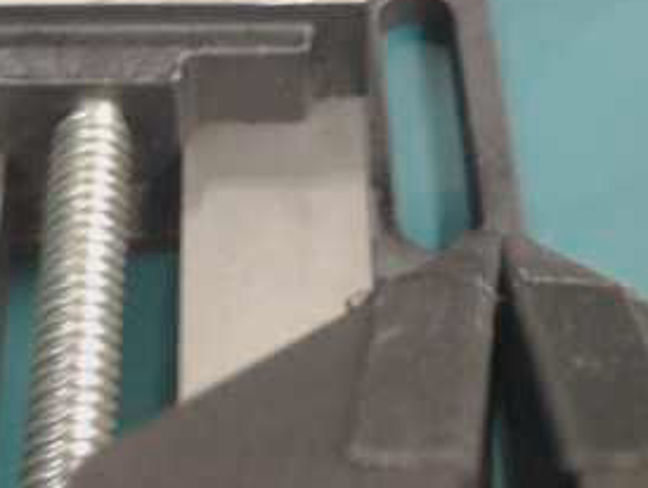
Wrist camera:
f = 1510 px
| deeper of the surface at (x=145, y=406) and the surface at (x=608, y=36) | surface at (x=608, y=36) |
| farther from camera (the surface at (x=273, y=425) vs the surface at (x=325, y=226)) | surface at (x=325, y=226) |
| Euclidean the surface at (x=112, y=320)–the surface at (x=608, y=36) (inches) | 6 |
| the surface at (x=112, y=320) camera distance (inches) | 10 |
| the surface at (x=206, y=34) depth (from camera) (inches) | 11 |
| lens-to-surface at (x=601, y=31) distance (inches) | 14 |
